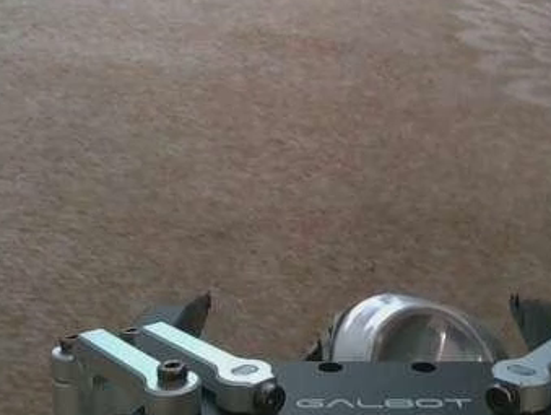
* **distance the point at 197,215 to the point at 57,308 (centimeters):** 8.0
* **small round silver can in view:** yes
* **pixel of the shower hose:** not in the image
